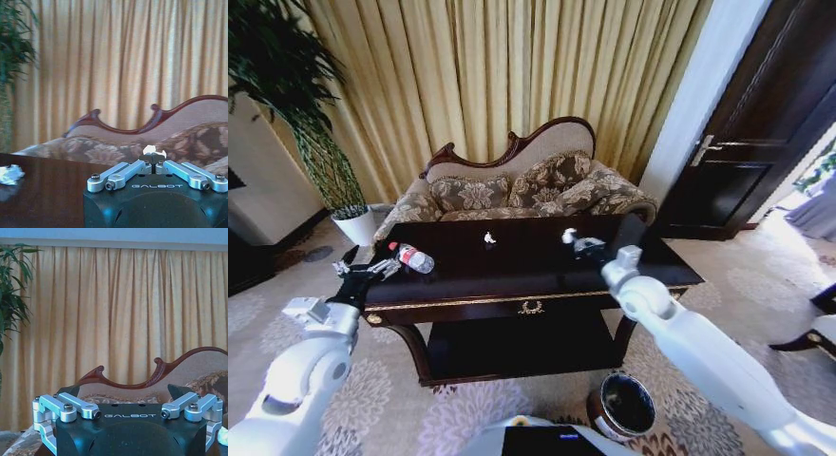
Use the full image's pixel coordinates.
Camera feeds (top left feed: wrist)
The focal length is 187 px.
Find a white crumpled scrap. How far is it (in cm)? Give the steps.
Pixel: (8, 174)
Edge pixels: (10, 165), (10, 185)
Size in pixels = 185 - 165 = 20 px
Physical size: about 4.4 cm
Depth = focal length * physical size / size in pixels = 187 * 4.4 / 20 = 41.1 cm
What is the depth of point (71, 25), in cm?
231.8
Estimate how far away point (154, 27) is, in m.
2.188
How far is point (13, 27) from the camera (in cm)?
182.1
